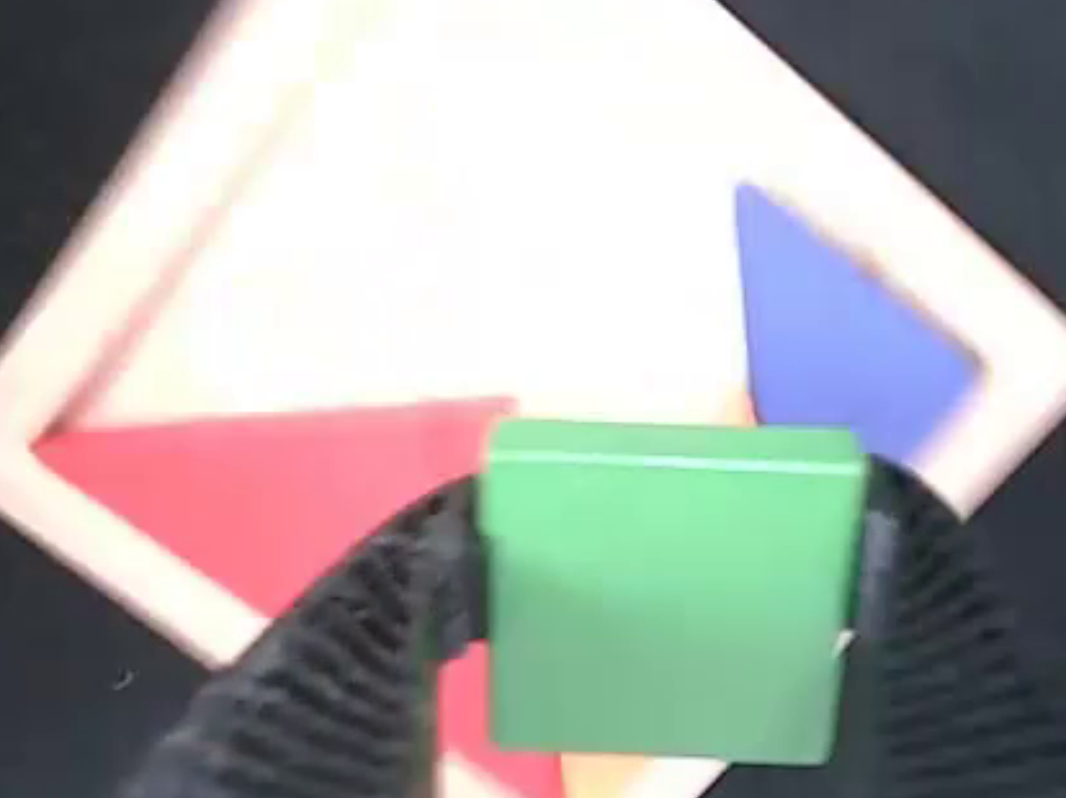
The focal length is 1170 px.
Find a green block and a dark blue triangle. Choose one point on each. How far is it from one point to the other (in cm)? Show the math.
Green block: at (670, 562), depth: about 12.3 cm
Dark blue triangle: at (843, 356), depth: about 17.3 cm
Difference in the image plane: about 3.3 cm
Depth difference = 17.3 - 12.3 = 5.0 cm
Distance = sqrt(difference in the image plane^2 + depth difference^2) = sqrt(3.3^2 + 5.0^2) = 6.0 cm
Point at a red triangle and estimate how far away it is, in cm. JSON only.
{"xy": [258, 498], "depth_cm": 17.3}
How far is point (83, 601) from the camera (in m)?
0.179
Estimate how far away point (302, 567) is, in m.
0.175
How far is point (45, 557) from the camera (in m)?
0.177
